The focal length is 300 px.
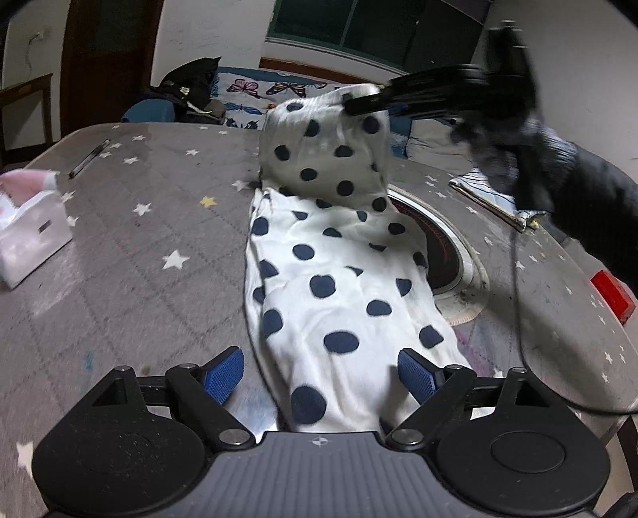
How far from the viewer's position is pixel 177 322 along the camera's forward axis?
0.631 ft

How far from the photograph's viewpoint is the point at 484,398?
0.284 ft

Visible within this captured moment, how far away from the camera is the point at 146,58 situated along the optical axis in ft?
4.385

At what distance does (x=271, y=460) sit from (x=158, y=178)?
38.2 centimetres

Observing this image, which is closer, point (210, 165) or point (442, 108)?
point (442, 108)

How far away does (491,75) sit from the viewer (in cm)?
18.0

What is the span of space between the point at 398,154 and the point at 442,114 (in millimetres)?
1920

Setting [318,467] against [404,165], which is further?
[404,165]

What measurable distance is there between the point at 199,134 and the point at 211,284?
39.5 cm

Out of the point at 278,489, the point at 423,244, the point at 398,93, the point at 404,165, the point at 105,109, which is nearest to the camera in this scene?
the point at 278,489

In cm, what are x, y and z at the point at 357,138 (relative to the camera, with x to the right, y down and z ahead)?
(3.9, -15.1, 29.3)

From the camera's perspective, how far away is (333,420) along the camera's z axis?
14.0 cm

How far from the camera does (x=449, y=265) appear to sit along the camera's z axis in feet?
1.138

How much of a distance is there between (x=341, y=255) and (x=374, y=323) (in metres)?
0.101

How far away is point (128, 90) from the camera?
4.911 ft

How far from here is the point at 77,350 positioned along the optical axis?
0.148 meters

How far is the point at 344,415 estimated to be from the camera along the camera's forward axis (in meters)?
0.143

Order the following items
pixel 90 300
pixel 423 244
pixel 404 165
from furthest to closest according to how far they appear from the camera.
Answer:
pixel 404 165 → pixel 423 244 → pixel 90 300

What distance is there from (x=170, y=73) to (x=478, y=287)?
6.742ft

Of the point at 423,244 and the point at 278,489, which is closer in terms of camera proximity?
the point at 278,489

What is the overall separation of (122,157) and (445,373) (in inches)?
19.37

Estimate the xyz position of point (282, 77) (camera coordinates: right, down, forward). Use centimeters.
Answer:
(-24.4, -128.5, 156.7)

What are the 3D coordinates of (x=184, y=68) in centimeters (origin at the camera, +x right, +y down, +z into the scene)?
(-85.0, -131.5, 136.4)
